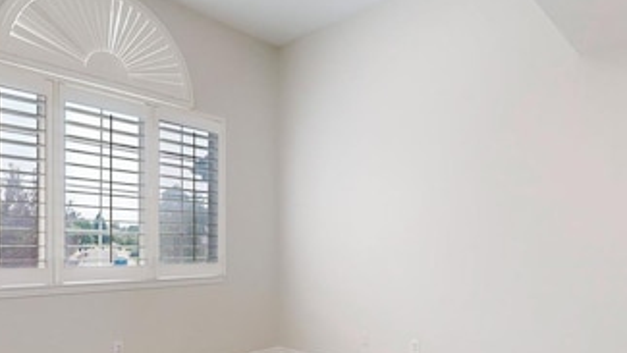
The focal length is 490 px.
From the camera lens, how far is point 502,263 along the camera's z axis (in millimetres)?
3331

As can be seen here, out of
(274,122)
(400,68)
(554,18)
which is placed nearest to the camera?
(554,18)

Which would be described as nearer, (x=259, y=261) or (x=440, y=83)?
(x=440, y=83)

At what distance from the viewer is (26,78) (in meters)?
3.22

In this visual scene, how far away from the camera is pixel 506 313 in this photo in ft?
10.7

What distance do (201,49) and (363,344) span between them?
292 centimetres

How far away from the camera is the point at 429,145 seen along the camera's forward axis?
3.81 metres

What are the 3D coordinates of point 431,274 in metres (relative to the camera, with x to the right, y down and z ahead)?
(0.89, 0.77, 3.68)

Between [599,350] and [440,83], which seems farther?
[440,83]

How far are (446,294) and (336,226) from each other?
1.19 m

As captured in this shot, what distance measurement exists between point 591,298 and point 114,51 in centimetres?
366

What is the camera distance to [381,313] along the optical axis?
395 centimetres

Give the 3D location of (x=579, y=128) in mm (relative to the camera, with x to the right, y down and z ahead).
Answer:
(1627, -268, 3128)

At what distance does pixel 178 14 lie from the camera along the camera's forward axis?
4.27m

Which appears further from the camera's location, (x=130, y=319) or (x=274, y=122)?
(x=274, y=122)

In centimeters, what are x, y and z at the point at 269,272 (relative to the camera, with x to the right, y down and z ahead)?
(-45, 98, 473)

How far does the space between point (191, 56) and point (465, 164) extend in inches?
96.3

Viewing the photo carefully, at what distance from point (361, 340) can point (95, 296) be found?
2171 millimetres

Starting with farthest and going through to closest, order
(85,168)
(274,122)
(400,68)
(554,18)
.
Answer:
(274,122) → (400,68) → (85,168) → (554,18)

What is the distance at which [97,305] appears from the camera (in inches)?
135

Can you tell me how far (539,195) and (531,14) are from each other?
46.4 inches

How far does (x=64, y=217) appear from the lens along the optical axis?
10.8 feet

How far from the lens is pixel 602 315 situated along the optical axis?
2.90m
